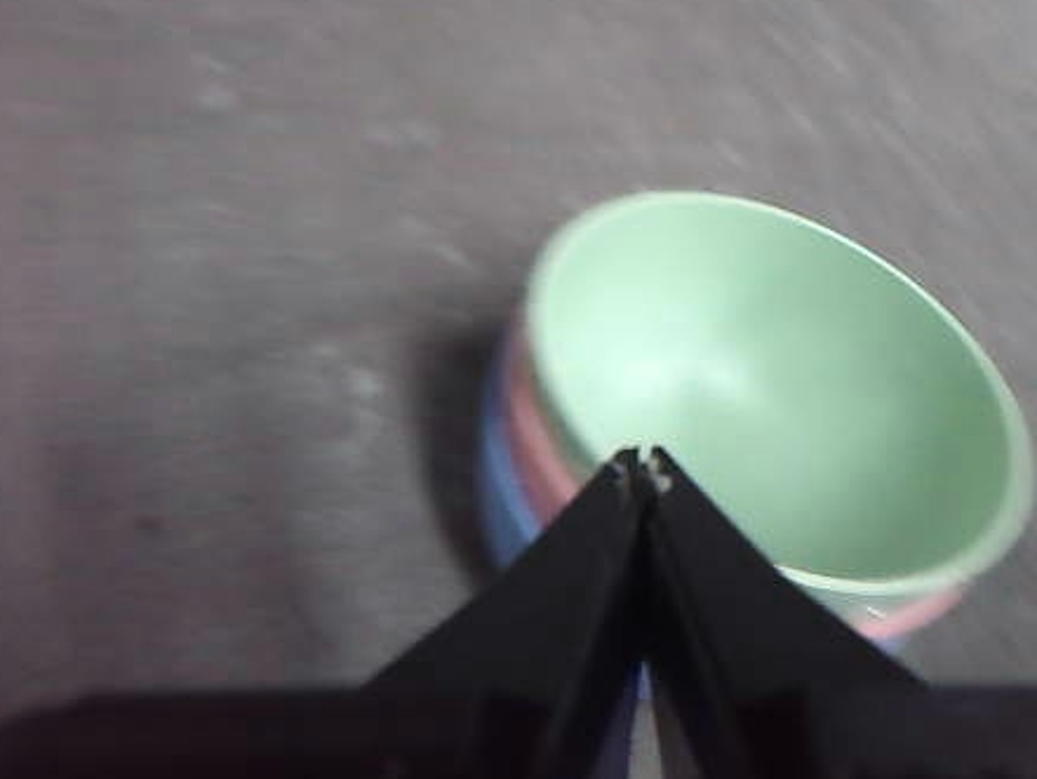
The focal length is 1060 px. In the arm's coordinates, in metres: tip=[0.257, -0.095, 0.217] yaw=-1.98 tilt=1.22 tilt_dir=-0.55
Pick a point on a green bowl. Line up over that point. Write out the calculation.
Green bowl: pixel (779, 384)
Spot straight below the gripper: below the image
Offset right in the image ≈ 0.115 m
Offset up in the image ≈ 0.183 m
Image right, in the arm's axes = (cos(yaw), sin(yaw)) = (cos(-1.98), sin(-1.98)) = (-0.398, -0.917)
Image up, in the arm's axes = (-sin(yaw), cos(yaw)) = (0.917, -0.398)
Move = offset right × image right + offset up × image up = 0.115 × (-0.398, -0.917) + 0.183 × (0.917, -0.398) = (0.122, -0.178) m
Goal = tip + move = (0.257, -0.095) + (0.122, -0.178) = (0.379, -0.273) m
Distance to move = √(0.122² + (-0.178)²) = 0.216 m
Lined up already (within 0.02 m)? 0.216 ≥ 0.02, so no
